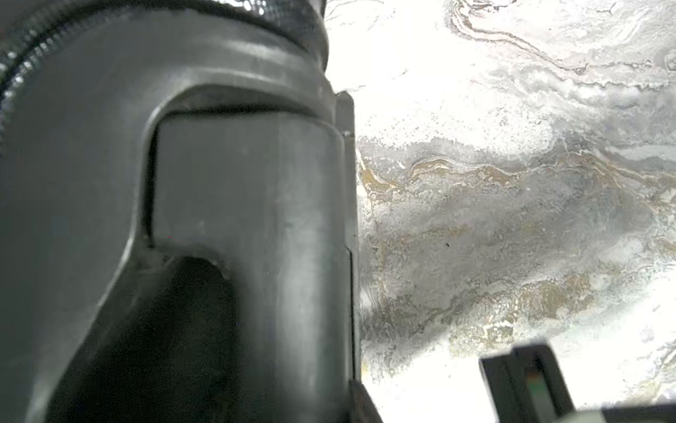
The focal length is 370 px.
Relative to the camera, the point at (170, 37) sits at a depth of 6 cm.
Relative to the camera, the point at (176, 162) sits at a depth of 6 cm.
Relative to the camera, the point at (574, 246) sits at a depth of 31 cm.
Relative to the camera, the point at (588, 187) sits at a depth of 32 cm.
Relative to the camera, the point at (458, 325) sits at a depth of 29 cm.
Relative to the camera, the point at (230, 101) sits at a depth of 7 cm.
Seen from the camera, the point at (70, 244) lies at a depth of 6 cm.
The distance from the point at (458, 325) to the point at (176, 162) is 27 cm.
